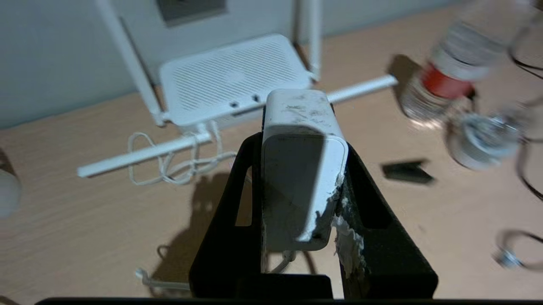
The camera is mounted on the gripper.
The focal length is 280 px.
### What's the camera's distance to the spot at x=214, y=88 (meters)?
0.415 meters

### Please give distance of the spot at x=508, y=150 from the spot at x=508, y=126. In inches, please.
1.3 inches

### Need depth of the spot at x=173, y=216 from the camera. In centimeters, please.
37.4 centimeters

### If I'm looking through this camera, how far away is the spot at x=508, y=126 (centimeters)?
33.8 centimeters

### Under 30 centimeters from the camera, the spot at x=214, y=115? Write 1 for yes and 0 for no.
0

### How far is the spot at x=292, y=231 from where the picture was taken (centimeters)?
12.2 centimeters

